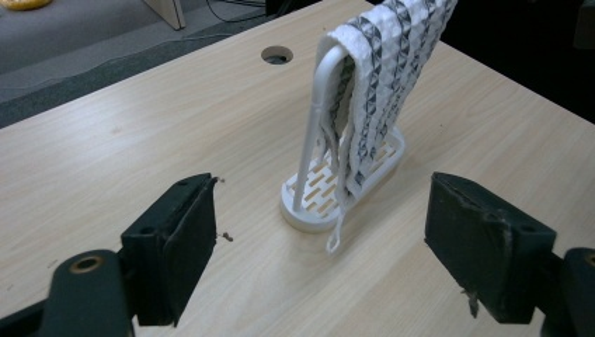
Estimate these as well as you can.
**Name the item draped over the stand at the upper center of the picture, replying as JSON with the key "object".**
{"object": "towel"}

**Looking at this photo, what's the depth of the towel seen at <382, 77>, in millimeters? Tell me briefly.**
The distance from the camera to the towel seen at <382, 77> is 183 millimeters.

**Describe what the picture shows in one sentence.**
A robot gripper's black fingers reach over a pale wood-grain tabletop where a white stand with a slotted base holds a white and grey patterned cloth.

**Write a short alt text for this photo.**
A patterned towel hangs on a small white rack on a light wooden desk, between two black gripper fingers.

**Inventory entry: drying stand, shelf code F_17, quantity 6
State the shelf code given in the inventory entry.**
The shelf code is F_17.

